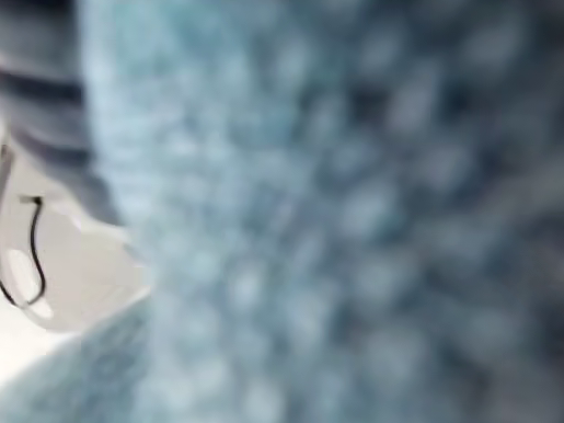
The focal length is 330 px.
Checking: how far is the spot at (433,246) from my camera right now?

0.072 meters

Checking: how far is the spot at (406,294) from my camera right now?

0.070 meters

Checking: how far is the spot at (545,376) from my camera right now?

0.043 meters

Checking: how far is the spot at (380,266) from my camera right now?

0.073 meters

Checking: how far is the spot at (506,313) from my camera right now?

0.066 meters

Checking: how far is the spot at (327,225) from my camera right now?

0.062 meters

